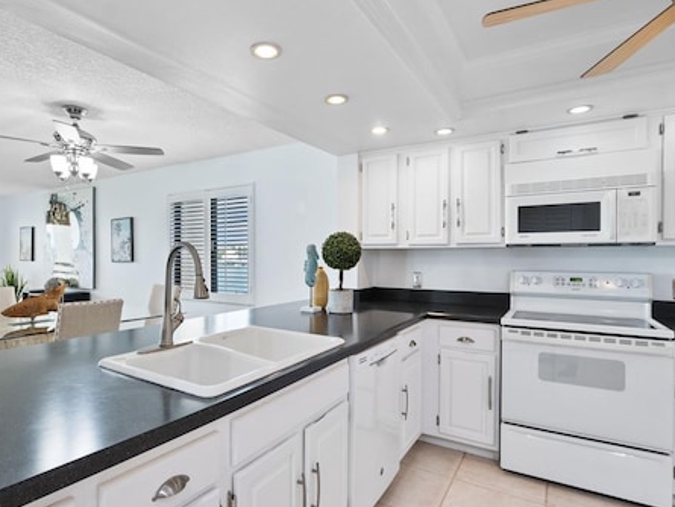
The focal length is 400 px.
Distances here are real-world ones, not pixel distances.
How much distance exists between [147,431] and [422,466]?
2.23 metres

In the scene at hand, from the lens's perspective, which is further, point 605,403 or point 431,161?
point 431,161

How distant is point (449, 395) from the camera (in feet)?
9.17

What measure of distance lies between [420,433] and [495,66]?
2.37 meters

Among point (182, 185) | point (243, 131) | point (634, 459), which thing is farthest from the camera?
point (182, 185)

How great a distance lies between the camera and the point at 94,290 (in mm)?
5463

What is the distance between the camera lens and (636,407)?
232cm

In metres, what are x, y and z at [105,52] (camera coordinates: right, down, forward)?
(-0.95, -0.82, 1.56)

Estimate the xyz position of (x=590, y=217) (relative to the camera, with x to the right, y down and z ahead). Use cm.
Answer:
(154, -22, 269)

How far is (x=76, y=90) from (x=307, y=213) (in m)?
2.10

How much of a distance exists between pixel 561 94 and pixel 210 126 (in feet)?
8.41

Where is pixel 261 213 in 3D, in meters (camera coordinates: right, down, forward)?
(-0.81, -0.42, 4.14)

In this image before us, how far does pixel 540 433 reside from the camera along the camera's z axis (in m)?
2.49

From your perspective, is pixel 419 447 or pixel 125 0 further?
pixel 419 447

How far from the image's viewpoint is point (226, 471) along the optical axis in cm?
111

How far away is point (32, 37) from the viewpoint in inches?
77.0

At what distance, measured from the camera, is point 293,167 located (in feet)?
13.0

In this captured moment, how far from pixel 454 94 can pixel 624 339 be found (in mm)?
1634

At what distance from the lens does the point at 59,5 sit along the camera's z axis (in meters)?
1.28

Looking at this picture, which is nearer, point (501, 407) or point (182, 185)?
point (501, 407)

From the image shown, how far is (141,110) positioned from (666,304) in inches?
153

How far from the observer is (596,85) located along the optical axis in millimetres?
2341

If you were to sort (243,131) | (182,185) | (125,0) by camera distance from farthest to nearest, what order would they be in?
1. (182,185)
2. (243,131)
3. (125,0)
